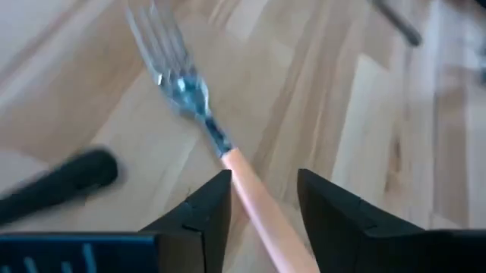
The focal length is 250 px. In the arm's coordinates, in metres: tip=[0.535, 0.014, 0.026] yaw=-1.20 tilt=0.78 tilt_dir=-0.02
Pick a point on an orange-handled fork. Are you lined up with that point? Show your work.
Orange-handled fork: at (250, 189)
Spot straight below the gripper: (249, 189)
Error right in the picture ≈ 0.001 m
Error up in the picture ≈ 0.000 m
Picture right, in the arm's axes = (cos(yaw), sin(yaw)) = (cos(-1.20), sin(-1.20)) = (0.362, -0.932)
Picture up, in the arm's axes = (-sin(yaw), cos(yaw)) = (0.932, 0.362)
Move = error right * picture right + error up * picture up = 0.001 * (0.362, -0.932) + 0.000 * (0.932, 0.362) = (0.000, -0.001) m
Goal = tip + move = (0.535, 0.014) + (0.000, -0.001) = (0.535, 0.013) m
Length of the move = sqrt(0.000^2 + (-0.001)^2) = 0.001 m
Lined up (within 0.02 m)? 0.001 < 0.02, so yes
